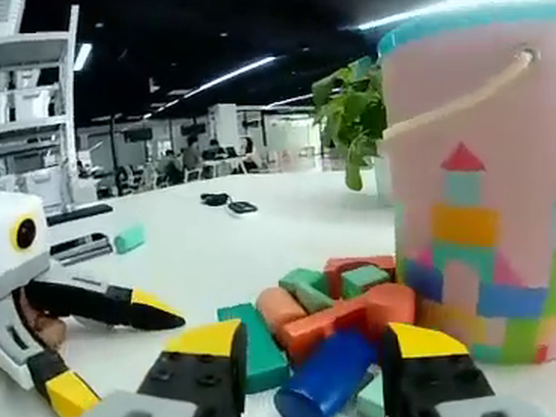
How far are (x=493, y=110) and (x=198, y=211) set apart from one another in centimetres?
69.2

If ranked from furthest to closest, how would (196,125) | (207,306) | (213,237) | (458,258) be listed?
(196,125), (213,237), (207,306), (458,258)

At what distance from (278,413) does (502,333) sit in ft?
0.419

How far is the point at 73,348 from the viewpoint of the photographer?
0.662 ft

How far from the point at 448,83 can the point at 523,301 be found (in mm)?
120

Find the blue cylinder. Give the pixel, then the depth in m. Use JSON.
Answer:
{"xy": [323, 381], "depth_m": 0.130}

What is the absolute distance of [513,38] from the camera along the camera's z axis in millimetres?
98

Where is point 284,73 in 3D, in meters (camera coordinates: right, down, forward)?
(0.084, -2.403, 5.265)

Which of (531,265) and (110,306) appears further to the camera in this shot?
(110,306)

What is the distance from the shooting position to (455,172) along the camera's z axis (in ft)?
0.461

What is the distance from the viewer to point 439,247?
0.159 meters

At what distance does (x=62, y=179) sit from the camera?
1.799m

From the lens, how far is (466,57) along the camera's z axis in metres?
0.119

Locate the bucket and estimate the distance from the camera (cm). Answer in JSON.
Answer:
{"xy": [504, 193], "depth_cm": 12.0}

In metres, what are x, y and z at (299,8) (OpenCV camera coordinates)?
(0.224, -2.475, 3.353)

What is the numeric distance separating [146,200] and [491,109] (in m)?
1.105

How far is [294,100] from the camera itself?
5279 millimetres

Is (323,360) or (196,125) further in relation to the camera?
(196,125)

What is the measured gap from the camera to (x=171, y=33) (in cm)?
359.9
